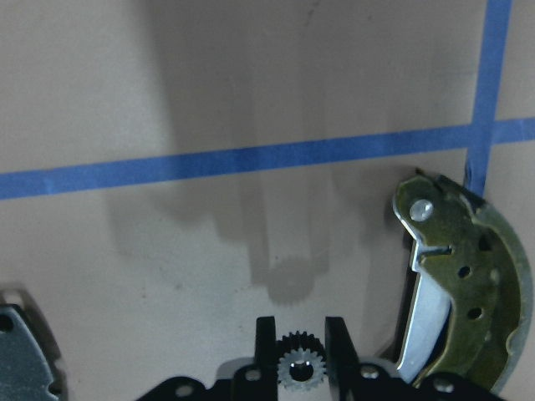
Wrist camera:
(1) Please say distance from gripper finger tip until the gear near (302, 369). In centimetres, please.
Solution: About 1.4 cm
